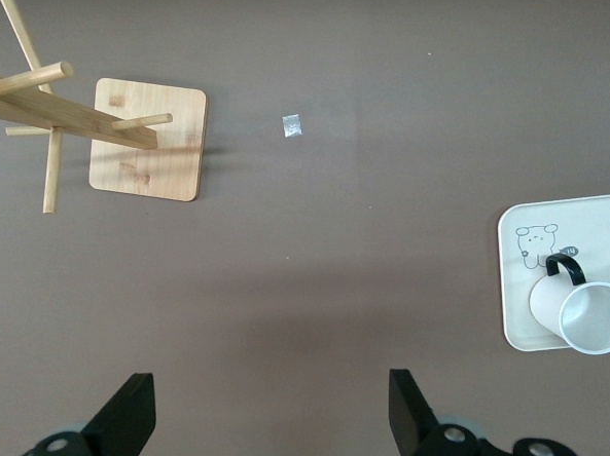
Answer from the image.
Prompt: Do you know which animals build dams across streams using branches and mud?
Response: Beavers build dams from branches and mud.

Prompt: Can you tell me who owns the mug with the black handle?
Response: I can't tell who owns it from a photo.

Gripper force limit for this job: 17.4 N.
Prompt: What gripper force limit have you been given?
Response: 17.4 N

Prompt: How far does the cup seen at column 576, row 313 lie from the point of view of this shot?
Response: 57.0 cm

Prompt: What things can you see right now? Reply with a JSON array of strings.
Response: ["wooden rack with pegs", "white mug with black handle", "white tray with animal drawing", "small shiny scrap", "black gripper fingers"]

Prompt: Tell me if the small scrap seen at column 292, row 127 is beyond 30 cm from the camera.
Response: Yes

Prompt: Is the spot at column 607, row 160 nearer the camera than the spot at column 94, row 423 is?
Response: No

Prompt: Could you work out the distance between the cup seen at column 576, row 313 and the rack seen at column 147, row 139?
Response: 65.2 cm

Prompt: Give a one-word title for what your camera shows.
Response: Tabletop

